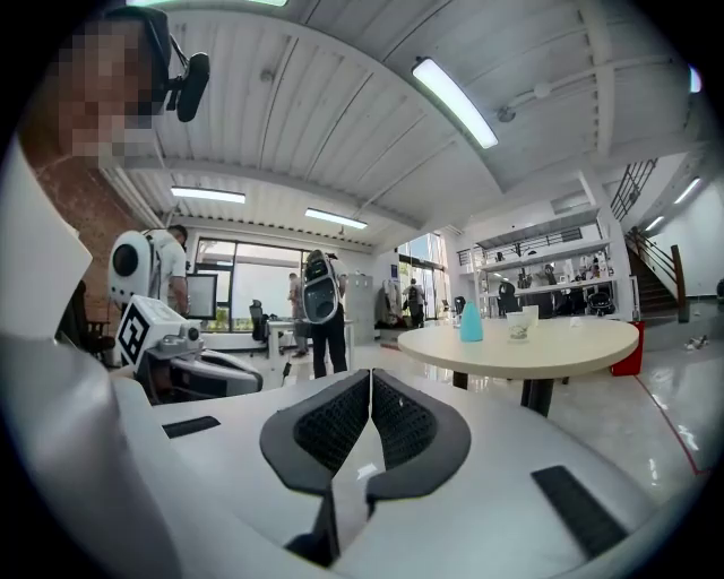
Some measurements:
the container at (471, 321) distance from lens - 0.53 metres.
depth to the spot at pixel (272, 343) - 1.66 metres.
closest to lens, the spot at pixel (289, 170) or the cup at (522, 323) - The cup at (522, 323).
